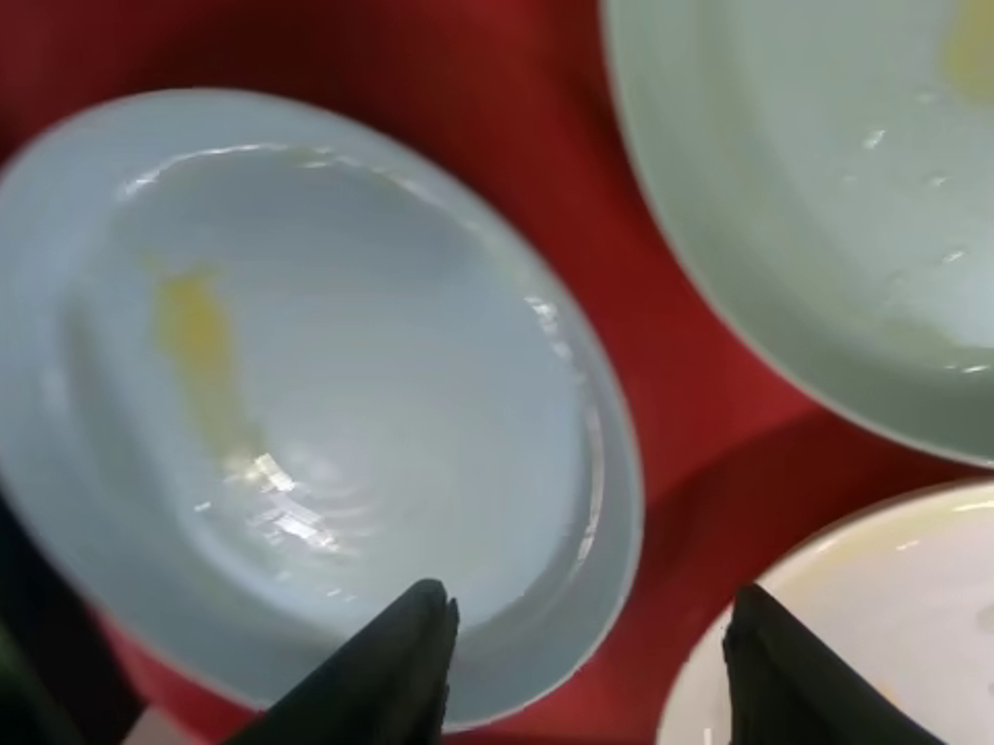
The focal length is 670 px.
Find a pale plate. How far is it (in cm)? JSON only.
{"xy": [297, 412], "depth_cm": 19.0}
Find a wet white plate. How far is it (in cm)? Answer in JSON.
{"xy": [947, 172], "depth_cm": 13.6}
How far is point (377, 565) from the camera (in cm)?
20.6
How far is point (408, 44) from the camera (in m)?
0.147
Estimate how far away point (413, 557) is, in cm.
20.3
